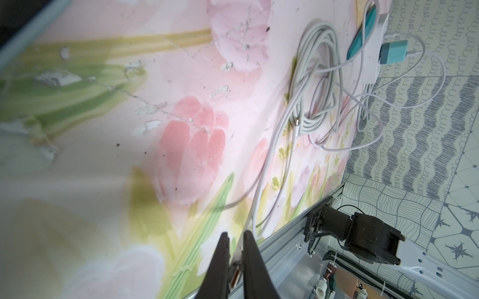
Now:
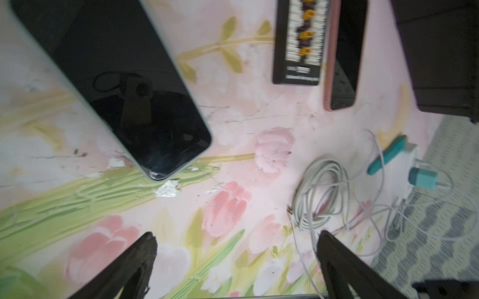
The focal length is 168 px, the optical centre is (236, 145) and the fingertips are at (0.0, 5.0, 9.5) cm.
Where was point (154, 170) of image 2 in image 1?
out of view
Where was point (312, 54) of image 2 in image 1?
out of view
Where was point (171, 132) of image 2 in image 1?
out of view
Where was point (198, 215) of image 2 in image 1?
[140, 183]
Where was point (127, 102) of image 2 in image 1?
out of view
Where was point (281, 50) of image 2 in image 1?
out of view
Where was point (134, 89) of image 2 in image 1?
out of view
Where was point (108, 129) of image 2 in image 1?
out of view
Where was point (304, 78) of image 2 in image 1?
out of view
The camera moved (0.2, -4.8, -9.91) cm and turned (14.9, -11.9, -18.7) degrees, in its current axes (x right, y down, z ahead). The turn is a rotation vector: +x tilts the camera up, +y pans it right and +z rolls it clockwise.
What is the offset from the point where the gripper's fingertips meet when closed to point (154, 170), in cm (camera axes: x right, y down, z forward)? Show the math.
Match in image 1: out of view, so can't triangulate
Estimated depth ≈ 15.9 cm
Right of the camera ≈ -7.8 cm
Down from the camera ≈ 2.2 cm
Offset = (right, down, depth) - fingertips = (-7.8, 2.2, 15.9) - (0.0, 5.0, 9.5) = (-7.8, -2.8, 6.4) cm
Would the fingertips close on that exact spot? no
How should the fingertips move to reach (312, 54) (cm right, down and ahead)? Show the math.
Match in image 1: out of view, so can't triangulate
Estimated depth ≈ 20.9 cm
Right of the camera ≈ 9.5 cm
Down from the camera ≈ -10.6 cm
Offset = (right, down, depth) - fingertips = (9.5, -10.6, 20.9) - (0.0, 5.0, 9.5) = (9.5, -15.6, 11.4) cm
Would the fingertips close on that exact spot? no
